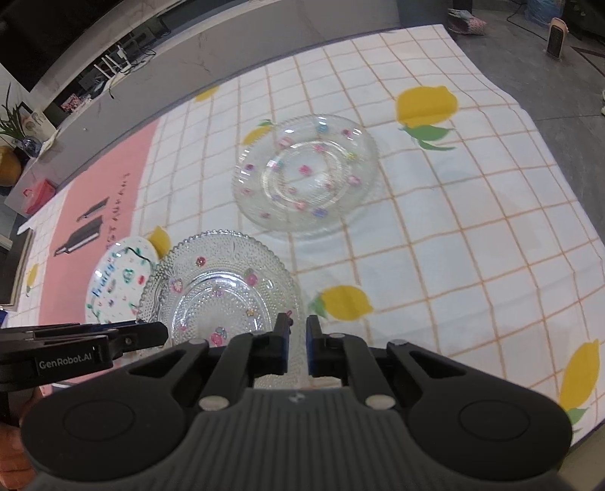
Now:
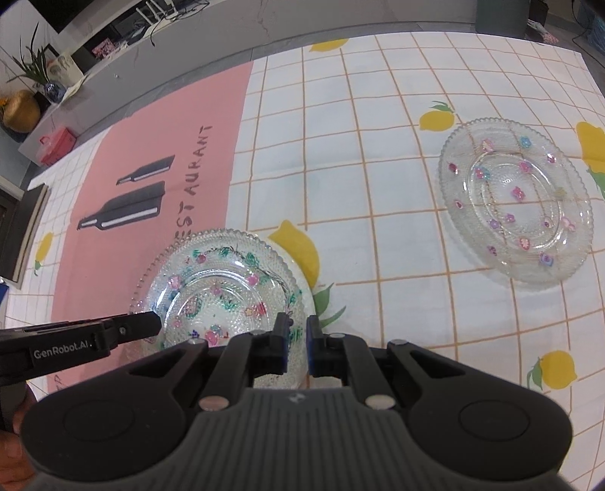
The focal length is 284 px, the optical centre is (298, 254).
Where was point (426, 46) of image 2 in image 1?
[274, 74]
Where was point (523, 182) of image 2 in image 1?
[314, 160]
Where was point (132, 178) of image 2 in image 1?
[85, 216]
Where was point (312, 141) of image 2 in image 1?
[178, 172]
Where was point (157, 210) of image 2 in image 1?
[98, 234]
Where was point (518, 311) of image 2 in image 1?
[295, 257]
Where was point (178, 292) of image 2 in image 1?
moved
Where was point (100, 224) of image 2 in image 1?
[68, 249]
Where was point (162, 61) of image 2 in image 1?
[122, 111]
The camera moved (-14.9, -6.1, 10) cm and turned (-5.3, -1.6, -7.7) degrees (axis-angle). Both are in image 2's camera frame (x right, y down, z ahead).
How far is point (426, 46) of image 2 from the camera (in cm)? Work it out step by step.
Match in image 1: (274, 74)
Lens distortion: too large to triangulate
Depth by eye ~ 25.9 cm
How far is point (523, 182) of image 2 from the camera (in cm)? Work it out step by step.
Match in image 1: (314, 160)
Lens distortion: too large to triangulate
Depth by eye ~ 17.7 cm
